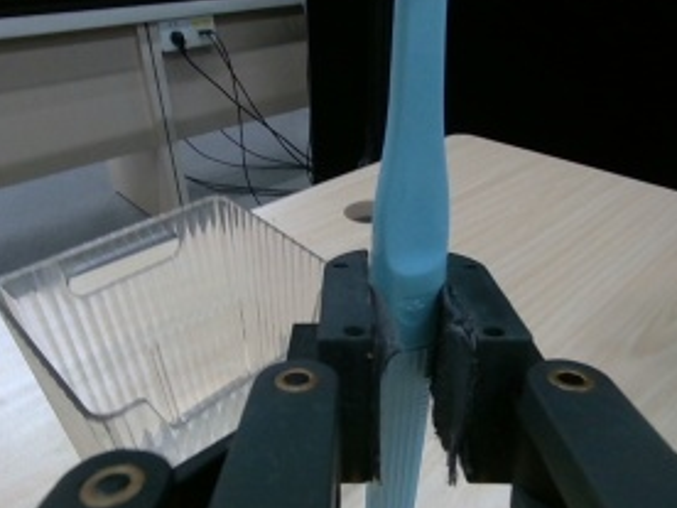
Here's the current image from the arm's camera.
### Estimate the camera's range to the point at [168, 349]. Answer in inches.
11.0

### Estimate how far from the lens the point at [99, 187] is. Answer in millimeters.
2395

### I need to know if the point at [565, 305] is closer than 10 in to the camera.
nope

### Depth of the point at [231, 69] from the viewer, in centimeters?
161.0

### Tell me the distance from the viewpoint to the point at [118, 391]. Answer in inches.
10.5

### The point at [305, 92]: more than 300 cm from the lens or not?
nope

